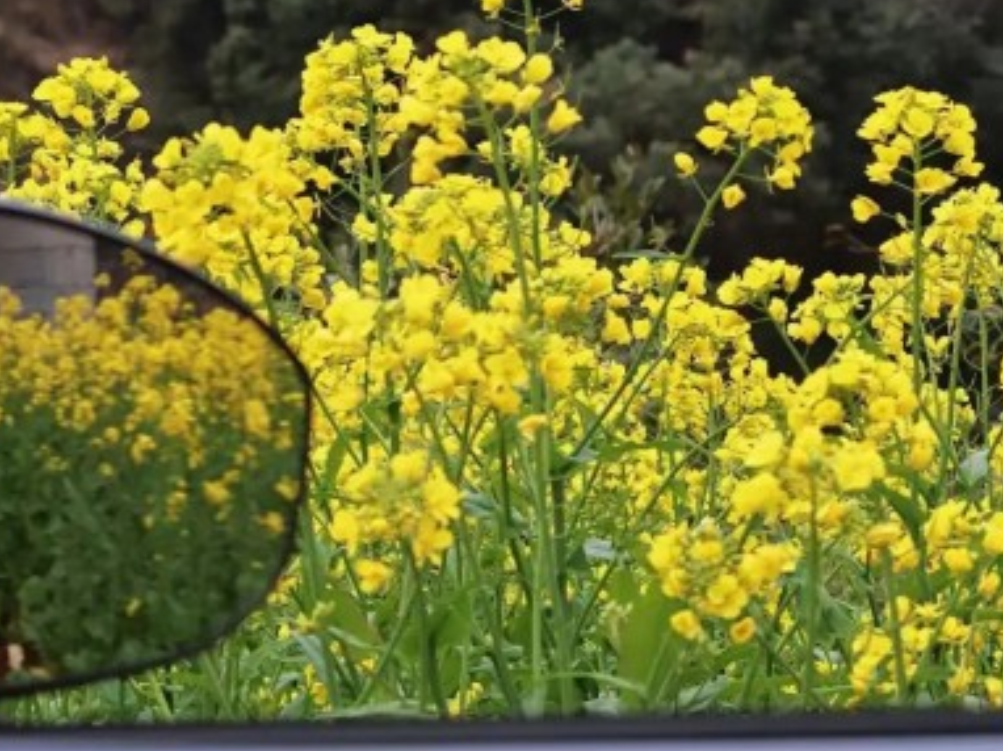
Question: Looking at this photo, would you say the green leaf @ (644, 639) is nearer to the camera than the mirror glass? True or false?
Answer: False.

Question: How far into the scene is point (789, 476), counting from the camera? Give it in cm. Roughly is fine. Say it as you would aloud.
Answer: One hundred seventy-six centimetres.

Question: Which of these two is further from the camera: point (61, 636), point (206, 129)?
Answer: Point (206, 129).

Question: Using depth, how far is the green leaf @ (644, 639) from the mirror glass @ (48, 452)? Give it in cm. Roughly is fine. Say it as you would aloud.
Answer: Ninety-three centimetres.

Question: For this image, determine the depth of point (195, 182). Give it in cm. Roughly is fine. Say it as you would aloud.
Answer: One hundred ninety-eight centimetres.

